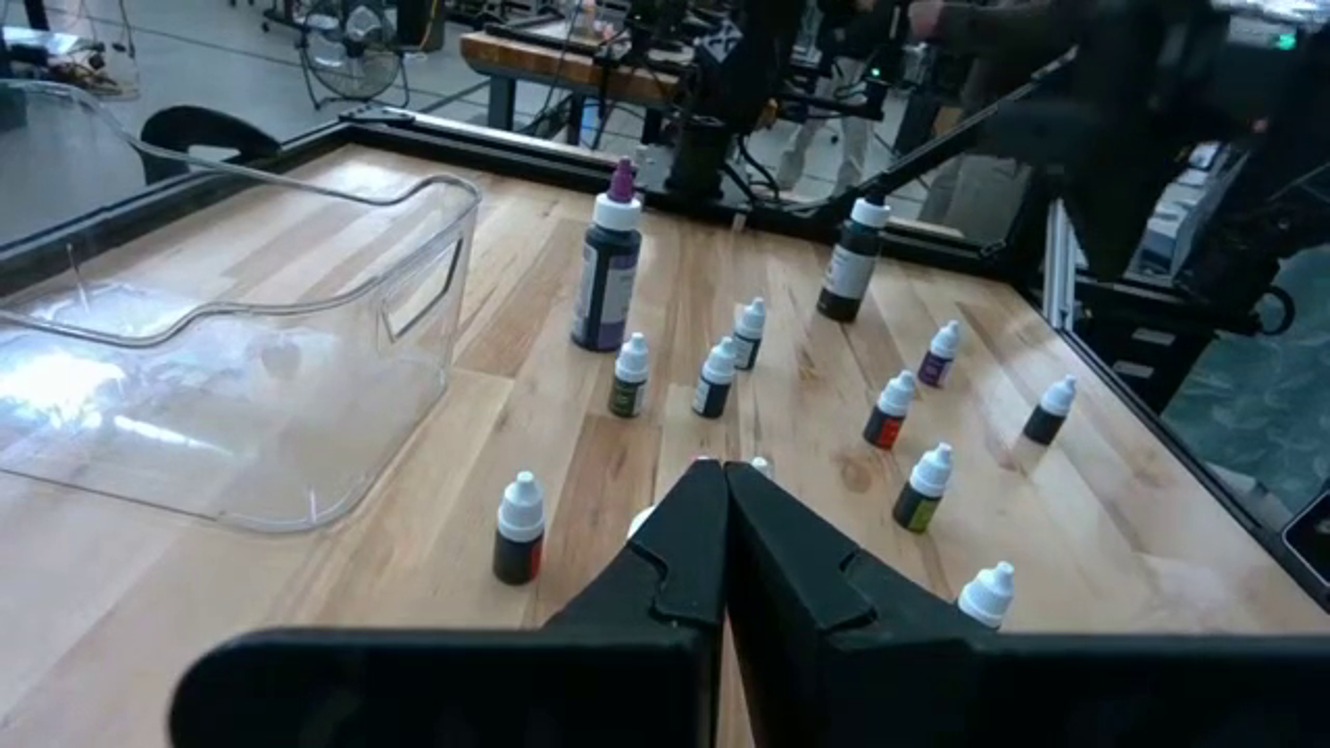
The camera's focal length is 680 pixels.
Give me the width of the tall purple-capped bottle located at (609, 262), please. -> ~1.3 inches
How far does the tall purple-capped bottle located at (609, 262) extend at its longest? -> ~4.7 inches
Quick one: depth of the tall purple-capped bottle located at (609, 262)? -> ~15.8 inches
